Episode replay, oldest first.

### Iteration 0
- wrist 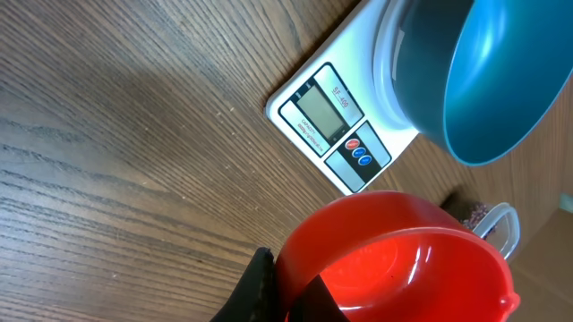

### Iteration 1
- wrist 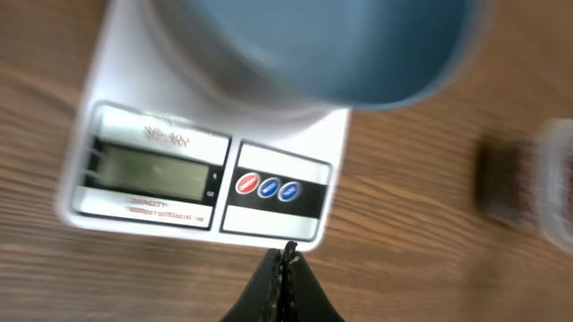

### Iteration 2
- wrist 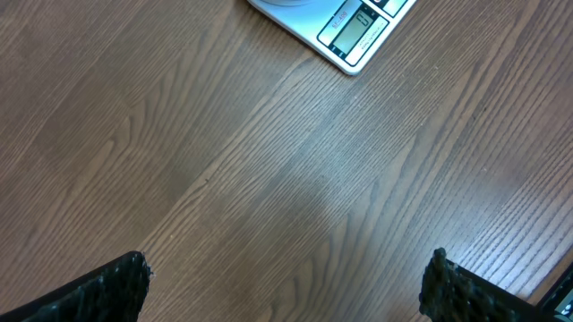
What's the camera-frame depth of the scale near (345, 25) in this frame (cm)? Approximately 33.0 centimeters.
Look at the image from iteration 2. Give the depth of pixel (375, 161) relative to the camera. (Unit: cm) Approximately 33.2 centimeters.
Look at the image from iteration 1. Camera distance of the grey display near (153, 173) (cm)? Approximately 15.3 centimeters.
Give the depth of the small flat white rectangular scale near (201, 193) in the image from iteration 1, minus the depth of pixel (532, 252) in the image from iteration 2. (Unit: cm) -14.1 centimeters.
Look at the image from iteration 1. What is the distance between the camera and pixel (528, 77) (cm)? Approximately 37.5 centimeters.
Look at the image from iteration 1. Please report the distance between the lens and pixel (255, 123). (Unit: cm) Approximately 17.5 centimeters.
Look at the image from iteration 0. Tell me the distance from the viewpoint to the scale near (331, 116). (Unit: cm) Approximately 24.7 centimeters.
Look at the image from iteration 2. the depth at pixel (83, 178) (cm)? Approximately 36.9 centimeters.
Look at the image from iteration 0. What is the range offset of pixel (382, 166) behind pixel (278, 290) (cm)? Approximately 22.8 centimeters.
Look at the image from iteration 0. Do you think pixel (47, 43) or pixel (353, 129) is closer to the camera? Pixel (47, 43).
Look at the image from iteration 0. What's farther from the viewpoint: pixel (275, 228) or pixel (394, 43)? Pixel (275, 228).
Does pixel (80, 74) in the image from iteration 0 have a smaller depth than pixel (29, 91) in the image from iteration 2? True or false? True.
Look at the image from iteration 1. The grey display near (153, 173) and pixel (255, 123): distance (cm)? Approximately 6.3 centimeters.
